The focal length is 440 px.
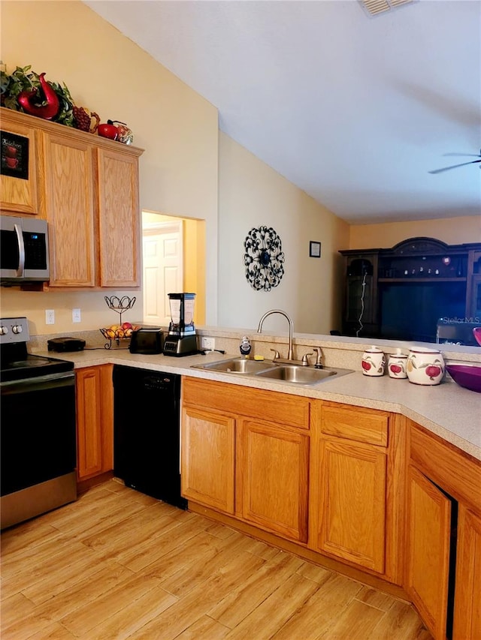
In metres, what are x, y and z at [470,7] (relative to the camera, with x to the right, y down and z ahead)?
(1.42, -1.94, 2.75)

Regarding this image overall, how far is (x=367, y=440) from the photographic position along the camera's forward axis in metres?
1.94

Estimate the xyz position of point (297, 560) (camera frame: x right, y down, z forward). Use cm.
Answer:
(28, 121, 223)

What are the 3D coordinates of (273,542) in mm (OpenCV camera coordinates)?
(173, 1181, 2352)

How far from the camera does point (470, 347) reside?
2465 millimetres

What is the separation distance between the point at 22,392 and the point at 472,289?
18.3 feet

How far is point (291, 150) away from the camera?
510 cm

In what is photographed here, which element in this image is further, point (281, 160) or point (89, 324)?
point (281, 160)

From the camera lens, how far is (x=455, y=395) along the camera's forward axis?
2.00m

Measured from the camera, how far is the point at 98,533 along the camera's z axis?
8.05 feet

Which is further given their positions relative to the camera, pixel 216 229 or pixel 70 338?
pixel 216 229

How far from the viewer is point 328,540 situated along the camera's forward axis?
2080 mm

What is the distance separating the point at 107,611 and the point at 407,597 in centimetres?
128

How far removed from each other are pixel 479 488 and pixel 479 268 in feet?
17.4

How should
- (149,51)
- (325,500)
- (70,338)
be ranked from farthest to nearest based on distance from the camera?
(149,51) > (70,338) > (325,500)

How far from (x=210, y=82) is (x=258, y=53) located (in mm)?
690

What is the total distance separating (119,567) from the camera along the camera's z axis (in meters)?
2.16

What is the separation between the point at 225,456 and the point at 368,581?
0.91 metres

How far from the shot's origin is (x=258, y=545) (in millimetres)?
2359

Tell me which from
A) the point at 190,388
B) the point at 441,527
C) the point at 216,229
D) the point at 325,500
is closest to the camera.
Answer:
the point at 441,527

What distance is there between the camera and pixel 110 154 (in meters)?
3.12

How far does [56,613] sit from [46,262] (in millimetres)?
1881

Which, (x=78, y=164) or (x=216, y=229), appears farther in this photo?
(x=216, y=229)
